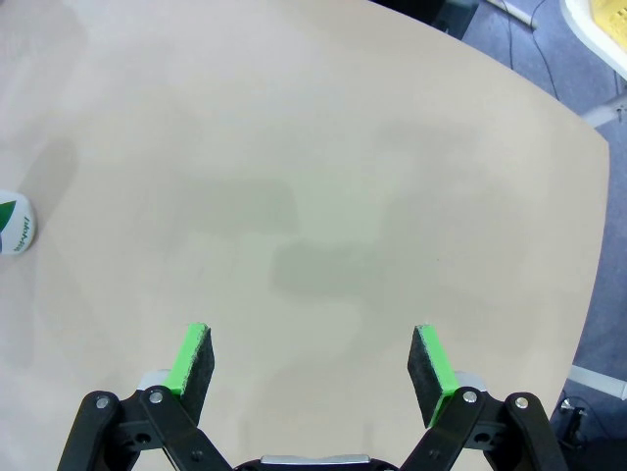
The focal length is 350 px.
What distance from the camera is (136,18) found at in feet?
0.841

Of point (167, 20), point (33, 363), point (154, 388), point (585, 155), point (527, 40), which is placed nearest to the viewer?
point (154, 388)

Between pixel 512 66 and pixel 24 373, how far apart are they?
69.38 inches

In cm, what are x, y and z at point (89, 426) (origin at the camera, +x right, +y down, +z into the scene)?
(-5.7, 4.6, 6.8)

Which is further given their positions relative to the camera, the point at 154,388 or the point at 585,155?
the point at 585,155

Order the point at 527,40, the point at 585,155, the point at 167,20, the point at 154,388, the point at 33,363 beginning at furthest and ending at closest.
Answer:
the point at 527,40
the point at 585,155
the point at 167,20
the point at 33,363
the point at 154,388

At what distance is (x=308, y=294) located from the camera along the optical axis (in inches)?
10.03

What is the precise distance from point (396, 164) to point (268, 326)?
156 mm

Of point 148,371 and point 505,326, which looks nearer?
point 148,371

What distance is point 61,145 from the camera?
9.59 inches

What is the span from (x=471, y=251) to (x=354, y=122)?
0.460ft

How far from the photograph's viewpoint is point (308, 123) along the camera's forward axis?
0.863 ft

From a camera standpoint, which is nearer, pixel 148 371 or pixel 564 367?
pixel 148 371

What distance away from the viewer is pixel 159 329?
0.797 ft

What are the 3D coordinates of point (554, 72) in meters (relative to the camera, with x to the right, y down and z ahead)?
(1.143, -0.814, 1.267)

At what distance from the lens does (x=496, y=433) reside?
0.082 meters

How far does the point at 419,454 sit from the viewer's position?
67 millimetres

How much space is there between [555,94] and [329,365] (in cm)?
167.5

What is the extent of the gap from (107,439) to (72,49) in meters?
0.351

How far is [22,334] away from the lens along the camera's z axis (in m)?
0.229

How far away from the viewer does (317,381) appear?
0.251 metres

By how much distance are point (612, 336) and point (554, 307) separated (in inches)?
61.64

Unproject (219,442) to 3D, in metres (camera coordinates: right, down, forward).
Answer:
(-0.075, 0.156, 0.241)
